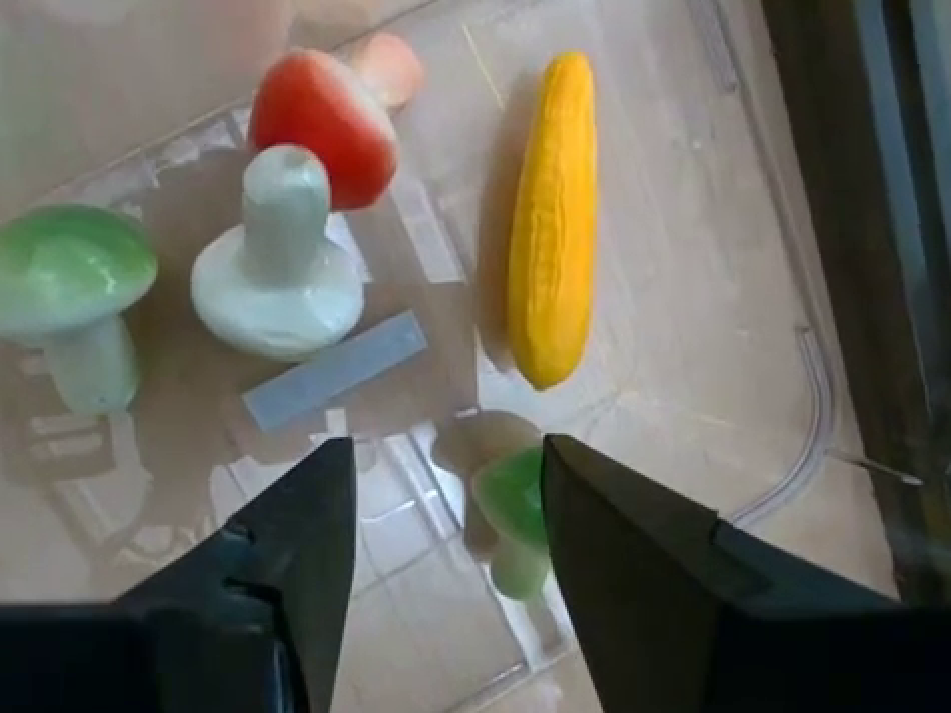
**Question:** If you packed items into a bag while scanning the picture left to right, would the yellow corn cob seen at x=551, y=211 go in after the red-capped mushroom seen at x=325, y=125?
**Answer:** yes

**Question:** In a mirrored copy of this image, which would be further left, the yellow corn cob seen at x=551, y=211 or the red-capped mushroom seen at x=325, y=125?
**Answer:** the yellow corn cob

**Question:** Suppose wrapping paper unrolled sideways across the frame reached the green mushroom seen at x=61, y=291 first and the white mushroom seen at x=277, y=261 second. Which edge, right or left, did it start at?
**Answer:** left

**Question:** Knock the white mushroom seen at x=277, y=261 into the green mushroom seen at x=61, y=291: which way does the green mushroom seen at x=61, y=291 go on camera, left or right?
**Answer:** left

**Question:** To drag a selection box from the center of the white mushroom seen at x=277, y=261 to the center of the red-capped mushroom seen at x=325, y=125 in top-origin pixel coordinates, would the y displacement be positive or negative?
**Answer:** negative

